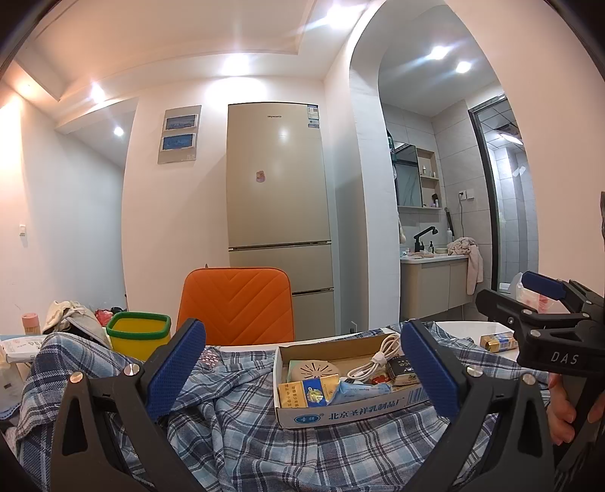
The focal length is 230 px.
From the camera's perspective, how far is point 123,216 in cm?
138.8

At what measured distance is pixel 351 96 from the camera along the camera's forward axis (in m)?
1.303

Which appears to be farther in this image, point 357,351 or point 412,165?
point 412,165

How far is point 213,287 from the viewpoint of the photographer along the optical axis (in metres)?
0.628

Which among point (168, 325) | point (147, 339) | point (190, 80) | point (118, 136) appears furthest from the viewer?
point (118, 136)

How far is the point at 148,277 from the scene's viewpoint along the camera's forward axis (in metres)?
1.448

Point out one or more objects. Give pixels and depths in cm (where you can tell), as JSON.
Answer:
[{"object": "orange chair", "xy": [236, 307], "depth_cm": 60.4}, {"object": "beige cloth bag", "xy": [72, 314]}, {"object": "blue plaid shirt", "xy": [242, 427], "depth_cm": 23.1}]

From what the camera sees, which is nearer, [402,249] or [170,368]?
[170,368]

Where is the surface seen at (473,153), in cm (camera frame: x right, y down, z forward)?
(158.7, -91.4, 156.1)

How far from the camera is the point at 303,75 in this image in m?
1.624

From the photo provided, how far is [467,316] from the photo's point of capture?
1.713m

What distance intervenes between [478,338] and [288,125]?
4.153ft

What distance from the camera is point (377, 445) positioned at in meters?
0.187

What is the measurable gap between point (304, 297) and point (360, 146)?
97.4cm

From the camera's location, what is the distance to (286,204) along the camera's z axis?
3.774 feet

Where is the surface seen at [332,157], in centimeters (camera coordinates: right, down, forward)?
(25.0, -75.8, 173.9)

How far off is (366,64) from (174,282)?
6.896 feet

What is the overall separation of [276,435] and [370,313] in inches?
48.11
